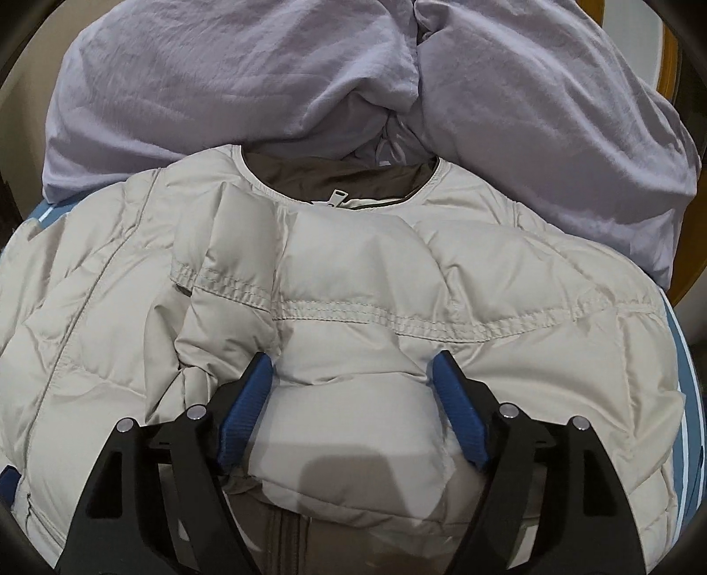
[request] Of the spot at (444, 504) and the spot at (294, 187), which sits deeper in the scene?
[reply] spot at (294, 187)
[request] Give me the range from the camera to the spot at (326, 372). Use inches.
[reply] 4.1
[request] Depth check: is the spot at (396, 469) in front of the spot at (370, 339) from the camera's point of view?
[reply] yep
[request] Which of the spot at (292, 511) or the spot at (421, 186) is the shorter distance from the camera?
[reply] spot at (292, 511)
